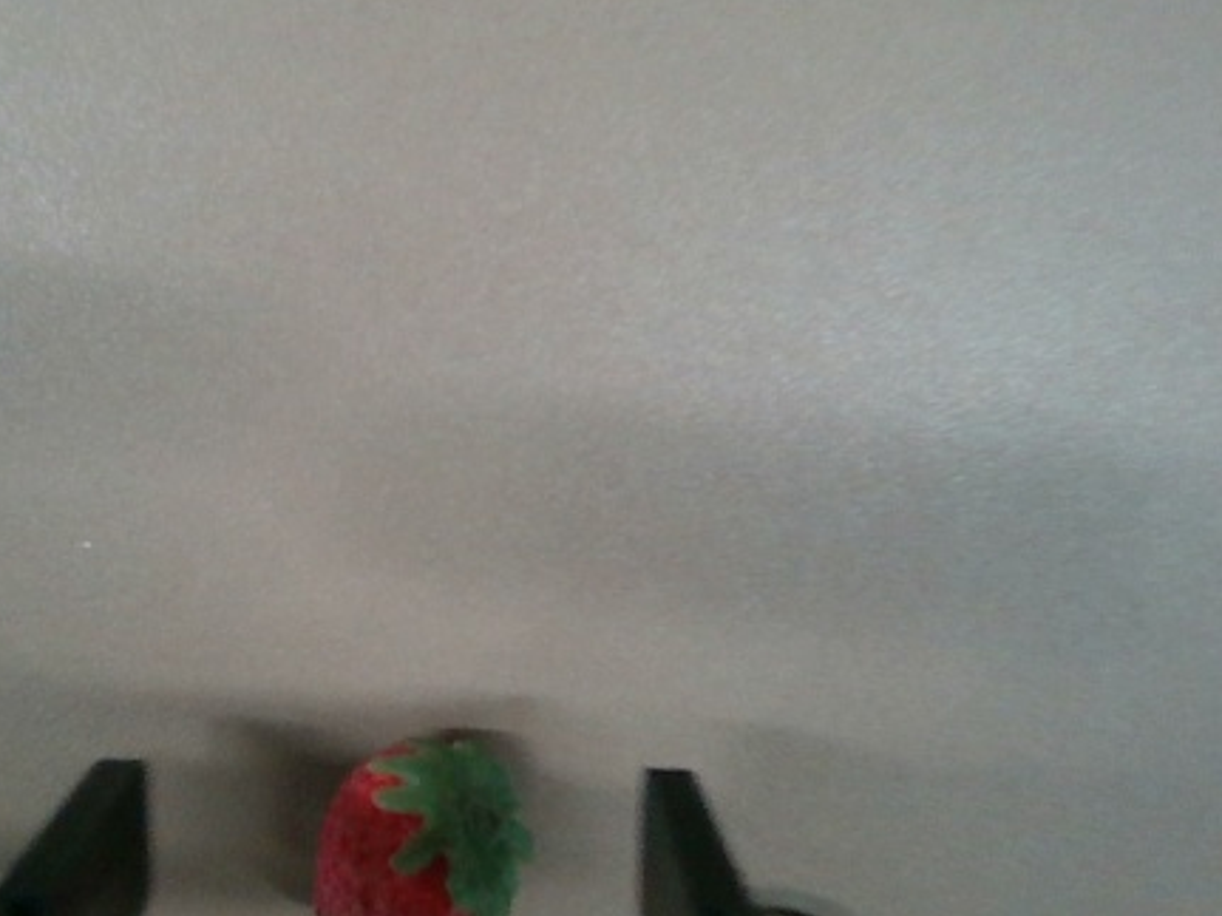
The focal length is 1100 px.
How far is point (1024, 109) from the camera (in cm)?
17.6
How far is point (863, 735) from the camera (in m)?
0.183
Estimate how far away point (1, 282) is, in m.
0.168
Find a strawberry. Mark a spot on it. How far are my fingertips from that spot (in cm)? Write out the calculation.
Where the fingertips would meet: pixel (393, 850), depth ~ 16.4 cm
Strawberry: pixel (426, 840), depth ~ 15.9 cm
Ahead = object depth - fingertip depth = 15.9 - 16.4 = -0.5 cm
Right of the fingertips ~ 0.5 cm
Down from the fingertips ~ -0.3 cm
Straight-line distance = sqrt(ahead**2 + right**2 + down**2) = sqrt((-0.5)**2 + 0.5**2 + (-0.3)**2) = 0.8 cm
